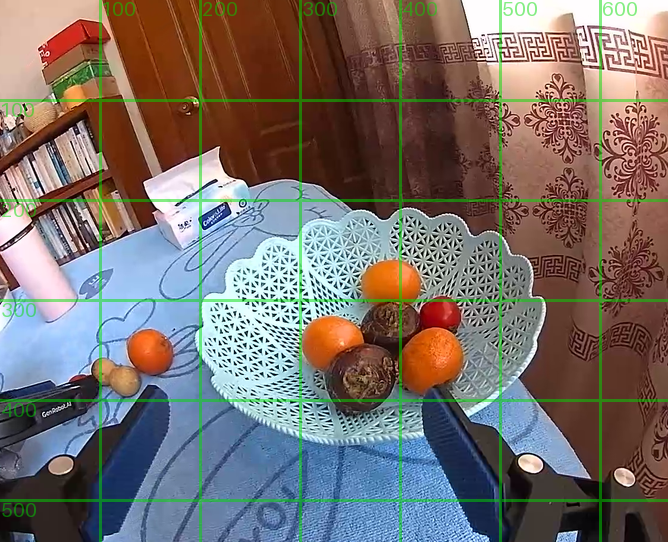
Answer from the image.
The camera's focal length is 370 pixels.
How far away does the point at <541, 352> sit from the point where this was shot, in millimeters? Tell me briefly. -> 704mm or so.
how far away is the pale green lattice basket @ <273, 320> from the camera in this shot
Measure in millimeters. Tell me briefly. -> Estimated at 270mm.
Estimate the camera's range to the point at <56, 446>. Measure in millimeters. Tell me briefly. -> Maybe 209mm.
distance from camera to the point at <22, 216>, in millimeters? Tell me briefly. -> Somewhere near 334mm.
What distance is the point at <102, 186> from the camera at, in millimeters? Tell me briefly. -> About 1090mm.
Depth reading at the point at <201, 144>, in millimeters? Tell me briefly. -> Estimated at 1256mm.
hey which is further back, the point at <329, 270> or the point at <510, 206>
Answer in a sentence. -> The point at <510, 206> is the more distant one.
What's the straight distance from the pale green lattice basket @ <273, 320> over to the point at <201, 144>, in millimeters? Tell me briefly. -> Straight line: 1200mm.
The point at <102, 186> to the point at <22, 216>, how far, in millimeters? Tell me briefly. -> roughly 898mm
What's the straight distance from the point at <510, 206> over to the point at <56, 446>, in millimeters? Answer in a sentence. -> They're about 709mm apart.
